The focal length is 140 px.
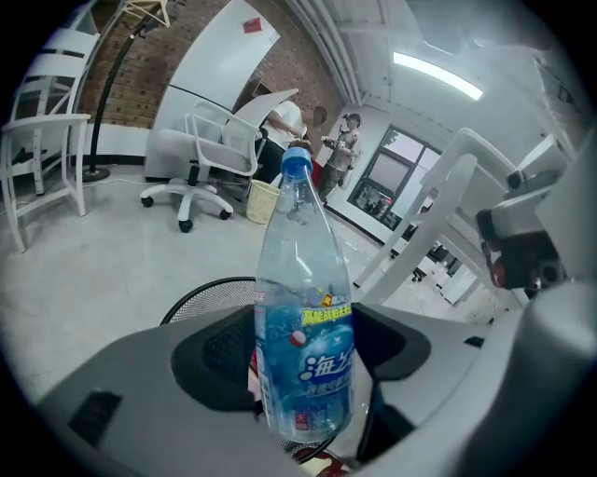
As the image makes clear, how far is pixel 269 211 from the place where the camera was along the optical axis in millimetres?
969

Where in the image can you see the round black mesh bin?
(207, 300)

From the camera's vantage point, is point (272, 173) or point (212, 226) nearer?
point (212, 226)

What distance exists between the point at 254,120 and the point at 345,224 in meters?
2.62

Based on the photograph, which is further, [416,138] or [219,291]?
[416,138]

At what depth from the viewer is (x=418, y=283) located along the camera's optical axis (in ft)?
5.60

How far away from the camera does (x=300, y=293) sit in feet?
0.22

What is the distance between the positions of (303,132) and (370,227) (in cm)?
245.3

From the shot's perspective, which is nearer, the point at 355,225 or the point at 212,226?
the point at 212,226

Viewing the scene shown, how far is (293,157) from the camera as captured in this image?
0.11 meters

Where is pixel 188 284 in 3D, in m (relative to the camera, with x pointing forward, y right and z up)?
(0.379, -0.367, -0.152)

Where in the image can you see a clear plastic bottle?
(303, 344)

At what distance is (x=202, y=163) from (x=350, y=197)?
10.559ft

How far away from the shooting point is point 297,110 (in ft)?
3.51

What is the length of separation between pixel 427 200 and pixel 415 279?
1.93 m

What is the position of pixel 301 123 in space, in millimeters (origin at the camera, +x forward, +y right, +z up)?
(1183, 3, 1149)

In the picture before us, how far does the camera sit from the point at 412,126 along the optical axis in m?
2.08

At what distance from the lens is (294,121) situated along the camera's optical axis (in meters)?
1.09

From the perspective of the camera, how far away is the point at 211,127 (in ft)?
2.38
